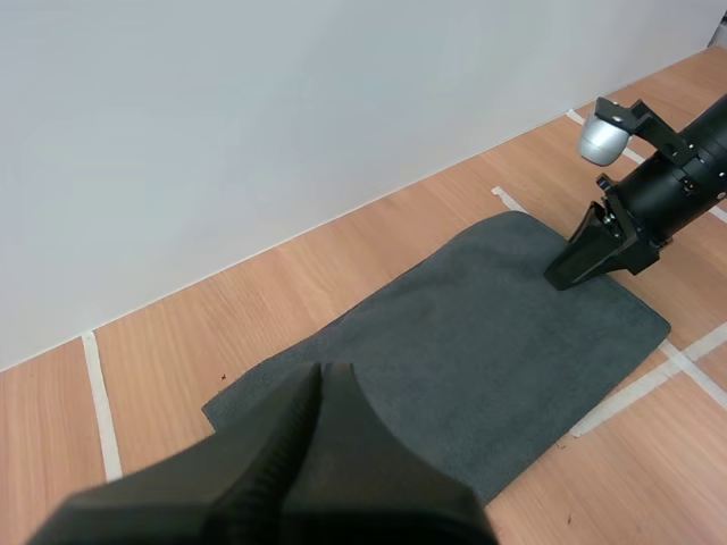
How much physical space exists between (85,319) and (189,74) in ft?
0.862

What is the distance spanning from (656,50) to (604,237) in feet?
1.294

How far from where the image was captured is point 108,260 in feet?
1.264

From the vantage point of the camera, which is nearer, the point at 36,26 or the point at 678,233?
the point at 36,26

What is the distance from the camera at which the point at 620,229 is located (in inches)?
12.96

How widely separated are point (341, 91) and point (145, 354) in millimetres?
301

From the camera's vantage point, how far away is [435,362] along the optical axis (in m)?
0.382

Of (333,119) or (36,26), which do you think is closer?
(36,26)

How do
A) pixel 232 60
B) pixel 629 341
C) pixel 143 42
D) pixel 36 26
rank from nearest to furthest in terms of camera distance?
pixel 36 26, pixel 143 42, pixel 232 60, pixel 629 341

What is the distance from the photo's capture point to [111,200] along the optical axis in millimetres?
346

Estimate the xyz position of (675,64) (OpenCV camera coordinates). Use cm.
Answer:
(41.9, -28.5, 60.4)

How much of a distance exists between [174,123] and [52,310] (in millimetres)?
214

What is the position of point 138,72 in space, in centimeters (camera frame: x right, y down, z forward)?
(-15.4, -13.1, 28.9)

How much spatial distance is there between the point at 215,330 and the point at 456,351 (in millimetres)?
226

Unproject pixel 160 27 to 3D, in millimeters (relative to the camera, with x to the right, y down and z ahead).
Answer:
(-133, -154, 277)

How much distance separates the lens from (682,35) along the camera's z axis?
57.2 centimetres

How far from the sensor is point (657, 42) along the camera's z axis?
55.6 centimetres

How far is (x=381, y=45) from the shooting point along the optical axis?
1.201ft

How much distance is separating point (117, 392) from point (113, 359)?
0.036m

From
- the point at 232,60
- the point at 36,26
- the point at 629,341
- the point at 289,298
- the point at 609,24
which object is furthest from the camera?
the point at 609,24

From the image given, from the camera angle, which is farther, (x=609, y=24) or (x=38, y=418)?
(x=609, y=24)

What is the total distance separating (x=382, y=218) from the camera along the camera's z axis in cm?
48.8

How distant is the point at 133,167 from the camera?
33.5 centimetres
